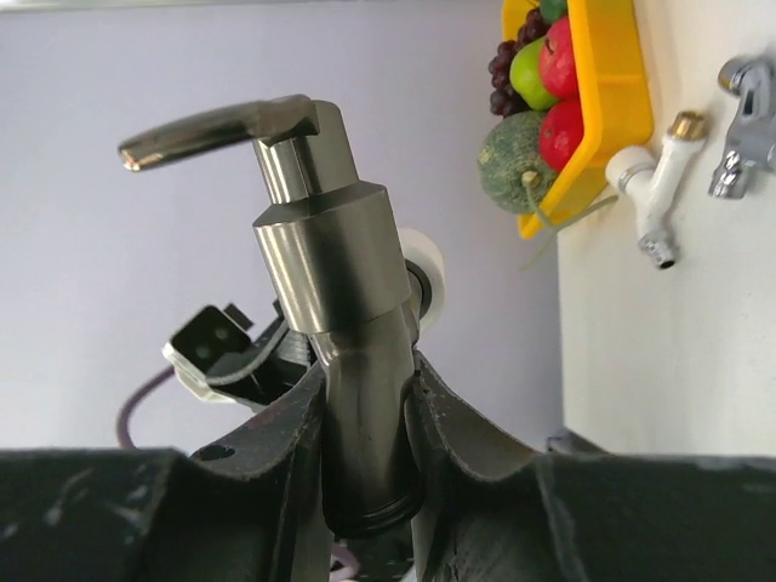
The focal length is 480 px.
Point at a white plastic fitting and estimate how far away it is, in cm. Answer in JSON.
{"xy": [648, 182], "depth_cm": 37.9}
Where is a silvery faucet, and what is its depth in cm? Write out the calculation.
Location: (745, 78)
Edges: (741, 198), (751, 58)
Apparent size = sqrt((751 - 741)^2 + (198 - 58)^2) = 140 px
Real size: about 8.1 cm
Distance from the camera = focal length * real size / apparent size = 480 * 8.1 / 140 = 27.8 cm
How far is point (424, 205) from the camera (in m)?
0.744
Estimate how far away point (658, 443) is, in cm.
40.7
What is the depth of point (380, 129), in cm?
75.5
